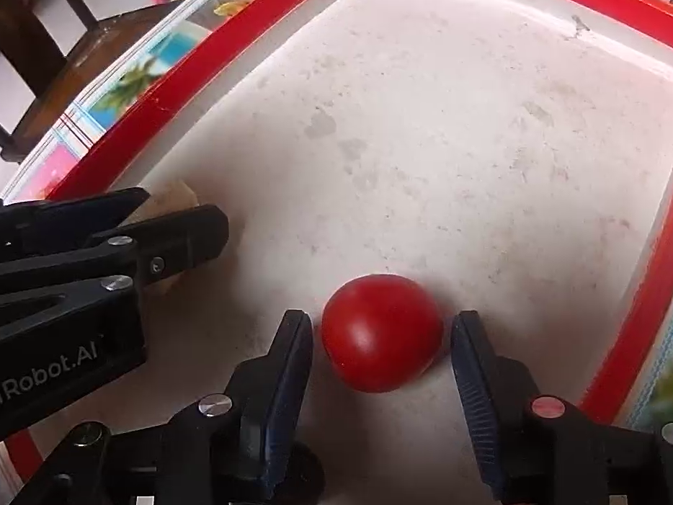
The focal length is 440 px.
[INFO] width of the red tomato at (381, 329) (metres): 0.03
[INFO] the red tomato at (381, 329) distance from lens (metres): 0.11
